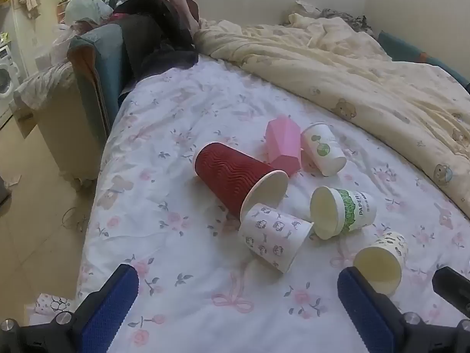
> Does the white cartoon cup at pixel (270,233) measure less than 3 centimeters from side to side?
no
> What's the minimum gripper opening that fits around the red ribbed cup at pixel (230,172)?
about 6.6 centimeters
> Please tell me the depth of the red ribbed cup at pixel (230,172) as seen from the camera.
about 29.6 centimeters
